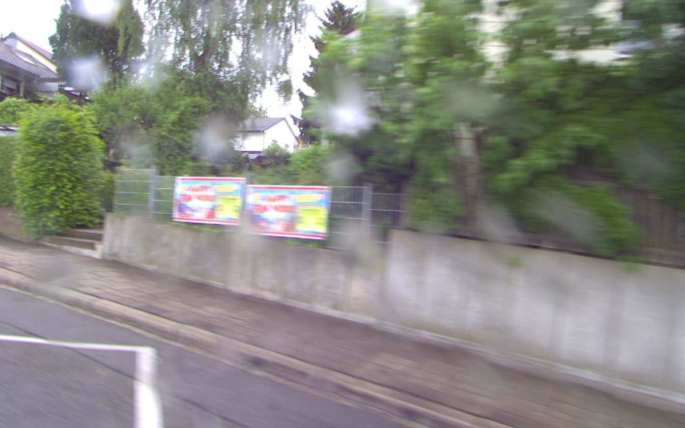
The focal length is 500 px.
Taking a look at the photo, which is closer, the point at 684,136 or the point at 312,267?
the point at 684,136

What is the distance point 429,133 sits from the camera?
5554 millimetres

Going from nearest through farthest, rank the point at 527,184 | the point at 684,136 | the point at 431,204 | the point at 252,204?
the point at 684,136 < the point at 527,184 < the point at 431,204 < the point at 252,204

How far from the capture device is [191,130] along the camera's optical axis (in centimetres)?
1613

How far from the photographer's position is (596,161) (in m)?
5.35

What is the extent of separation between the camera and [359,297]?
650cm

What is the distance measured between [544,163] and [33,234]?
31.2 feet

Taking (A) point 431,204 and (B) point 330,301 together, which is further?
(B) point 330,301

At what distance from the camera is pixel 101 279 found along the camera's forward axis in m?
7.24

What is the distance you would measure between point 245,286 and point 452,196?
330cm

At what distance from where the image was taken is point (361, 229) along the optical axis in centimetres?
692

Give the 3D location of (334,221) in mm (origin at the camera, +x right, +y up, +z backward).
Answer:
(-126, -95, -6991)

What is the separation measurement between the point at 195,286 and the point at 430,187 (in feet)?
12.7

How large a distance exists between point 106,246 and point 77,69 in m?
18.8

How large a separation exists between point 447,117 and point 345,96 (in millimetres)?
1418

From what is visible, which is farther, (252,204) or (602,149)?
(252,204)

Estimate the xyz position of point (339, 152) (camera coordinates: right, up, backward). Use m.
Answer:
(-0.05, 0.80, -6.80)

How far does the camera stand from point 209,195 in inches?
309

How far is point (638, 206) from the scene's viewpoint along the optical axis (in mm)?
5239

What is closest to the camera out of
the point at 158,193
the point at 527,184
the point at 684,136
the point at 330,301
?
the point at 684,136

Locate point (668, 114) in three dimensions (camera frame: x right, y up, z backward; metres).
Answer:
(3.05, 0.90, -4.98)

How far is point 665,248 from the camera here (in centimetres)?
513

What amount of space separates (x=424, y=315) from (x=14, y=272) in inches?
229
